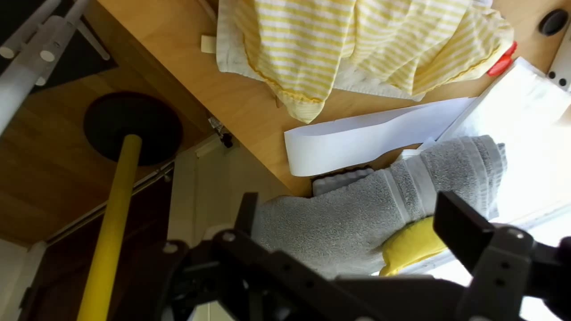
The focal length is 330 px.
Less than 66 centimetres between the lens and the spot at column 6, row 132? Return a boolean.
False
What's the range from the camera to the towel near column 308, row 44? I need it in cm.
Maybe 28.0 centimetres.
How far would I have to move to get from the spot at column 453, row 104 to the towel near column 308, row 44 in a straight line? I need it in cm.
That's roughly 31.5 centimetres.
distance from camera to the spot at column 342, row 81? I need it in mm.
419 millimetres.
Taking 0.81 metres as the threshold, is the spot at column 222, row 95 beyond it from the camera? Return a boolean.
False
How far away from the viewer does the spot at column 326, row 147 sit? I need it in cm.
It's 47.0 centimetres away.
